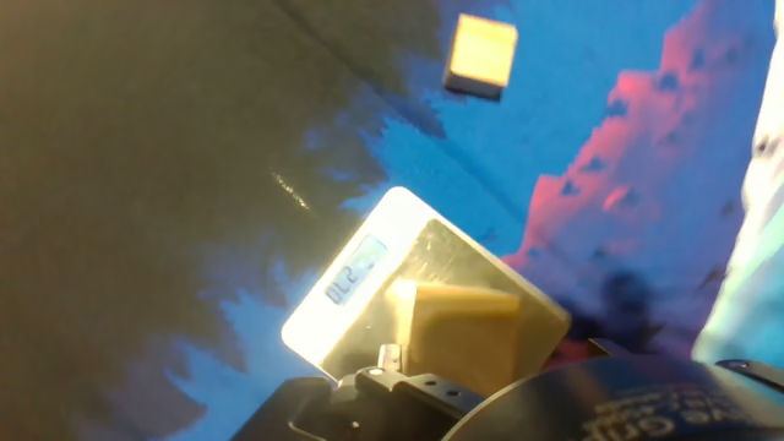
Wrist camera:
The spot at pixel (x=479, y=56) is 3.0 centimetres above the table.
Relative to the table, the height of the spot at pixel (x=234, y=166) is 0.0 centimetres.
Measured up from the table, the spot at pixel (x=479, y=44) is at 3.0 centimetres.
